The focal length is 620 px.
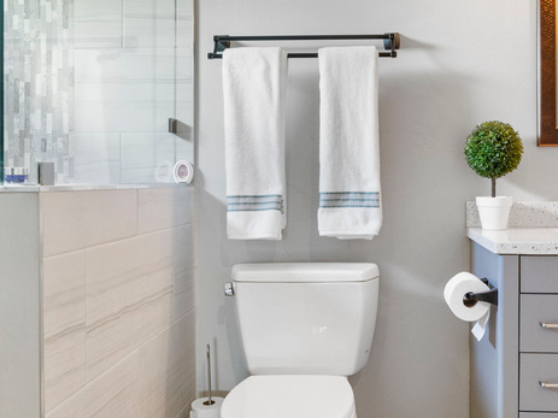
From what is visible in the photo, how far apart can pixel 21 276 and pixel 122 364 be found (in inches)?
18.9

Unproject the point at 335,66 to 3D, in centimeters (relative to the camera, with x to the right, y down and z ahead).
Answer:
(18, -45, 193)

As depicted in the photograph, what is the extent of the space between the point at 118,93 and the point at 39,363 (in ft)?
2.55

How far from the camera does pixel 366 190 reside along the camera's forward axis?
76.2 inches

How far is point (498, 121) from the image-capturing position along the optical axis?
2032 mm

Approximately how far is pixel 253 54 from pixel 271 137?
269 millimetres

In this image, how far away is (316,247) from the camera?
215 centimetres

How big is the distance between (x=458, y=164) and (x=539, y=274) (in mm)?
618

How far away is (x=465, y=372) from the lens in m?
2.10

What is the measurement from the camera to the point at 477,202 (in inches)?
75.2

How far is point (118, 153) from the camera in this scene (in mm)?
1718

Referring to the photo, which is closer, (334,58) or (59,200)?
(59,200)

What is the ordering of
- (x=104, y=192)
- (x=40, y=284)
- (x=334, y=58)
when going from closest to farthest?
1. (x=40, y=284)
2. (x=104, y=192)
3. (x=334, y=58)

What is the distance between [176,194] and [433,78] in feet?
3.07

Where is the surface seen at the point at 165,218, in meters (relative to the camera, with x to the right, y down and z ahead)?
(-0.34, 0.03, 1.95)

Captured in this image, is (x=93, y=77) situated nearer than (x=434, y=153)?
Yes

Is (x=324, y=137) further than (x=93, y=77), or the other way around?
(x=324, y=137)

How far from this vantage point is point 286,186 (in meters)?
2.12

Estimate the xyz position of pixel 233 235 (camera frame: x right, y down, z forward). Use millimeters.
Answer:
(-137, 82, 1998)

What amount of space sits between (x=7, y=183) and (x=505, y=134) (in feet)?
4.53

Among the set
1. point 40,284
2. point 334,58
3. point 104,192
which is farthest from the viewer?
point 334,58

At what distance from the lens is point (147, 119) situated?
6.26ft

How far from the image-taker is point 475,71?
2039 millimetres
